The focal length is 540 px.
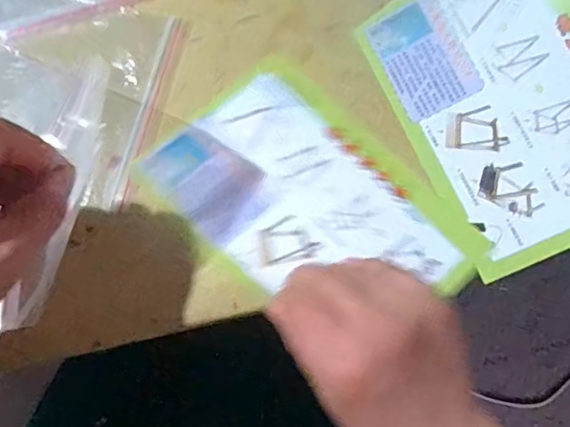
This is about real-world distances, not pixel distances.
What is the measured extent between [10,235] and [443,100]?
0.934ft

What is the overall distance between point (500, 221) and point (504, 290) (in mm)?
749

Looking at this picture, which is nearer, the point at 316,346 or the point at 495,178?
the point at 316,346

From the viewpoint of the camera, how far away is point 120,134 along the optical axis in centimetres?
38.1

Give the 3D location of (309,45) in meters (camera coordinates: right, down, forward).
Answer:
(0.019, -0.125, 0.404)

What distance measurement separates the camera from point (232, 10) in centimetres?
41.5

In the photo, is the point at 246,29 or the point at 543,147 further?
the point at 246,29

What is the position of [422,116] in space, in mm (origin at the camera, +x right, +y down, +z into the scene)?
(97, -69, 379)

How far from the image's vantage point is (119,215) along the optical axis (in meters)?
0.36

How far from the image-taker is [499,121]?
0.36 metres

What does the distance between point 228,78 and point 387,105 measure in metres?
0.12

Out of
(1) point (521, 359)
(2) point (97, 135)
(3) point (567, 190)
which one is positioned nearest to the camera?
(3) point (567, 190)

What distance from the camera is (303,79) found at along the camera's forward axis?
0.39 m

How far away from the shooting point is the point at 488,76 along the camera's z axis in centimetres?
37.0

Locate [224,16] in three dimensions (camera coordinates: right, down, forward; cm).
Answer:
(-4.5, -14.9, 41.3)

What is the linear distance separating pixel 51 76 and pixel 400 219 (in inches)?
10.51

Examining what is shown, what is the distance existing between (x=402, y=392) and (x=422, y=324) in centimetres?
3.4

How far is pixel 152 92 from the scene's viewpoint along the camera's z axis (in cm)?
39.2

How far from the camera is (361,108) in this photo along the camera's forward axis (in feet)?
1.25

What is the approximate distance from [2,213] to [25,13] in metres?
0.22

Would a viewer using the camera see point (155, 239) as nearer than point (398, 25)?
Yes

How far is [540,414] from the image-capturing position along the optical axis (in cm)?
98.6

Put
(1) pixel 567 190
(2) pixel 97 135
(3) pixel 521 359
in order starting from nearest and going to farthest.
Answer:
1. (1) pixel 567 190
2. (2) pixel 97 135
3. (3) pixel 521 359
